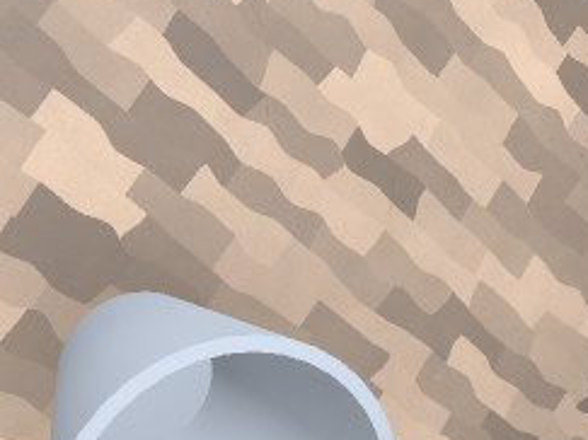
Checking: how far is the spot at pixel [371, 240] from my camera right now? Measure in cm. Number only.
21.4

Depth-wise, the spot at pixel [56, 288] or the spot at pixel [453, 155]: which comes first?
spot at pixel [56, 288]

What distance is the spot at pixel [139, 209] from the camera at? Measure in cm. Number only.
17.9

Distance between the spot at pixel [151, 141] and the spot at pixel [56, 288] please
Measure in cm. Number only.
4.8

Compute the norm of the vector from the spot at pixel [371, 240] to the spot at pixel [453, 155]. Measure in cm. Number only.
4.0

